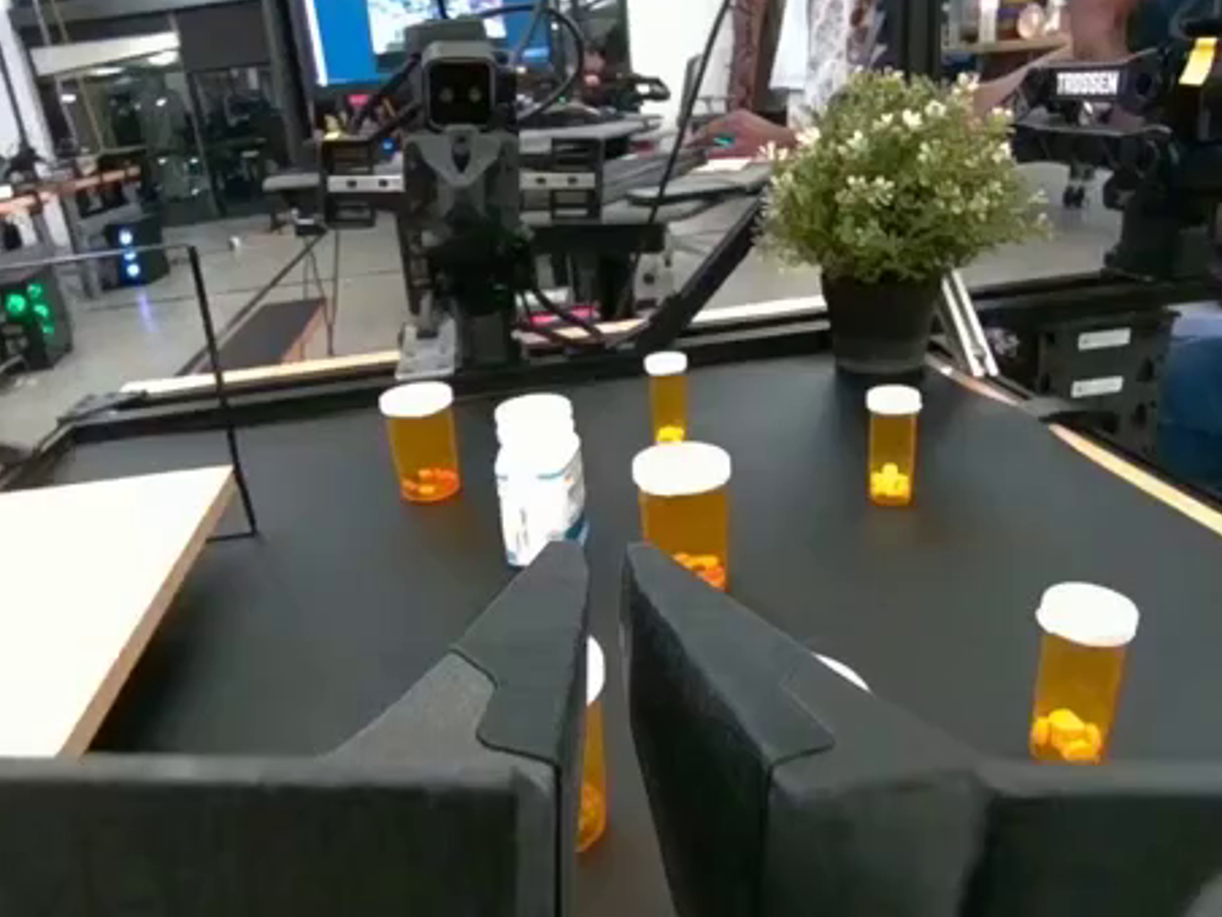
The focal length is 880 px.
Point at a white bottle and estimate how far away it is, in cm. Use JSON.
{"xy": [542, 474], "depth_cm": 44.4}
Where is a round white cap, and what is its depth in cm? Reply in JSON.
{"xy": [1088, 615], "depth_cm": 27.7}
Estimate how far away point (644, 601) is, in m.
0.088
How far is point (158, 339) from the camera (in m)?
4.489
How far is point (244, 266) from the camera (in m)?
4.768
